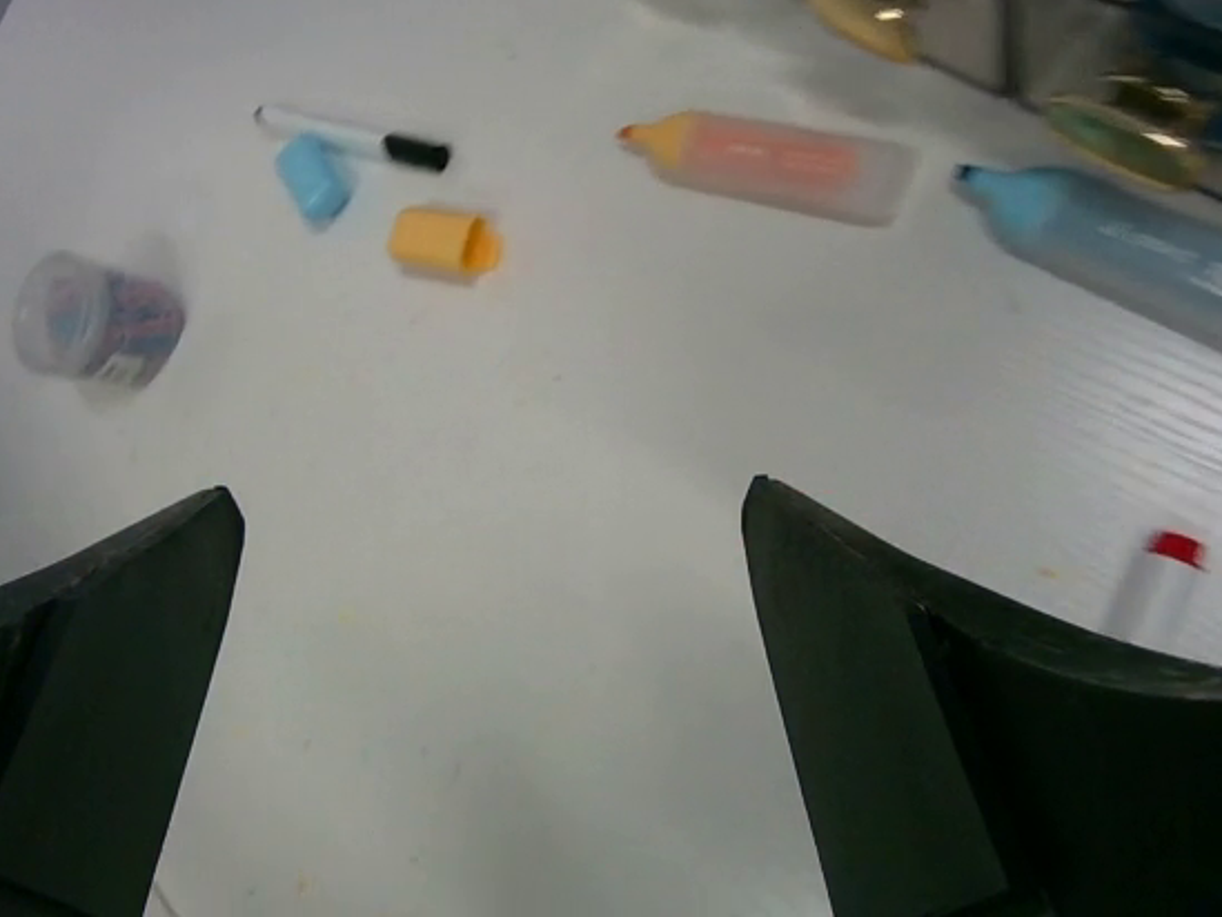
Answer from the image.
Input: Camera's view: is rightward or leftward the way to push the blue marker near 1107,237 so it ends up touching the orange marker near 773,156?
Output: leftward
Input: If the orange marker near 773,156 and the blue stub near 314,179 exchange spots in this image, where does the blue stub near 314,179 sit relative to the orange marker near 773,156, left or right?
Output: right
Input: If the image were flipped left-to-right, on which side of the blue marker near 1107,237 would the loose jar be, left or right?
Output: right
Input: If a box is put right beside the orange stub near 444,243 on its left-hand side in the picture, is it horizontally closer to the loose jar than the orange stub near 444,243 is?
Output: yes
Input: Moving the loose jar and the blue marker near 1107,237 only sideways so that one eclipses the other as seen from the camera, which gets eclipsed, the blue marker near 1107,237 or the loose jar?
Output: the loose jar
